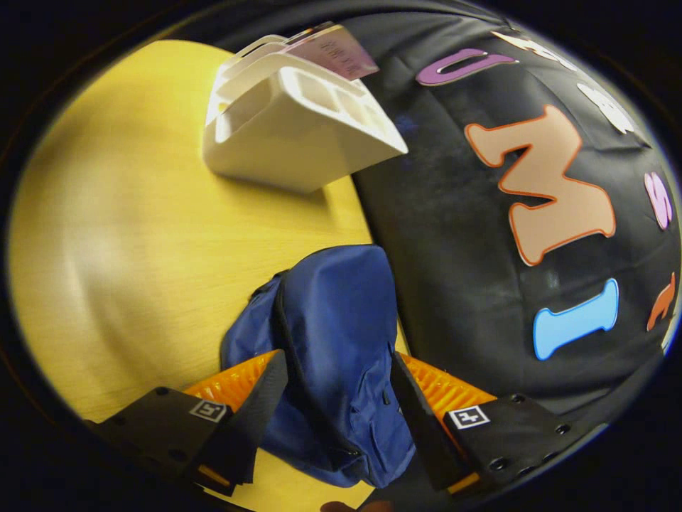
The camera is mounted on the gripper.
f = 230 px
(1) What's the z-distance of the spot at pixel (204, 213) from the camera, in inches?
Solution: 8.0 inches.
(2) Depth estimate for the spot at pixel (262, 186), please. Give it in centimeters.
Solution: Roughly 30.1 centimeters from the viewpoint.
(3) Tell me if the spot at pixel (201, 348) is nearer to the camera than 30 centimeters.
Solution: Yes
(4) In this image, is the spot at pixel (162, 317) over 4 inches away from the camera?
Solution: Yes
